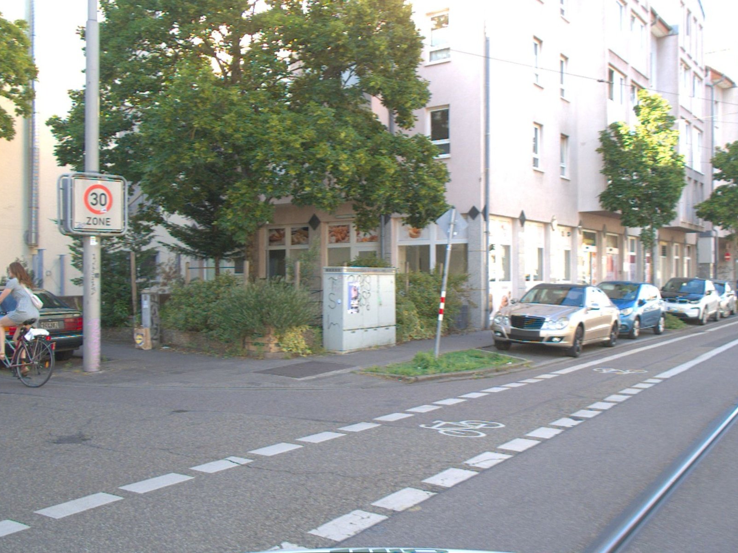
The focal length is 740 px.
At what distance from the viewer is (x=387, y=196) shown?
50.7 feet

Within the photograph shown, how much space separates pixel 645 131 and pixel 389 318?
13872 millimetres

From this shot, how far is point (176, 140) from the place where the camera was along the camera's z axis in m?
14.7

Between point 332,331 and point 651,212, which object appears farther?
point 651,212

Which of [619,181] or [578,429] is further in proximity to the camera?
[619,181]

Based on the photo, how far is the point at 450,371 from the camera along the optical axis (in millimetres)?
12474

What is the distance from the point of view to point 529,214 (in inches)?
946

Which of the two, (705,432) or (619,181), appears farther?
(619,181)

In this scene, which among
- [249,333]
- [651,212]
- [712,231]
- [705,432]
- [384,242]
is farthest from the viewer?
[712,231]

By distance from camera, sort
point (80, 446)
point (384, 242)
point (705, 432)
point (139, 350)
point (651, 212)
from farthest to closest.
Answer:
point (651, 212) → point (384, 242) → point (139, 350) → point (705, 432) → point (80, 446)

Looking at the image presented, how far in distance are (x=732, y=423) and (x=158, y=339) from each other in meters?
11.5

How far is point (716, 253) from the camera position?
5002 cm

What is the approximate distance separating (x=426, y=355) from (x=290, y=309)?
2701 mm

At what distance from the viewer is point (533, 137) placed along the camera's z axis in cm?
2438

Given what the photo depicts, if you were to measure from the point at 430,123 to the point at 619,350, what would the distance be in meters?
11.7

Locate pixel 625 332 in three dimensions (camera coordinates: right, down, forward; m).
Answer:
(7.27, 1.53, 21.36)

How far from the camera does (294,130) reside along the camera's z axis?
47.3 feet

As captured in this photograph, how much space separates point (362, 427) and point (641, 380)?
218 inches

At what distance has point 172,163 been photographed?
44.7 ft

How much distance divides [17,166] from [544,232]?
19.3 metres

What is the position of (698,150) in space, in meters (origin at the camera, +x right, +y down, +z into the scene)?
(17.95, -6.52, 41.02)

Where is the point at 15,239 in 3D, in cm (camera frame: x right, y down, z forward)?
(-1316, -133, 2744)

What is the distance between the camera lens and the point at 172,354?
576 inches
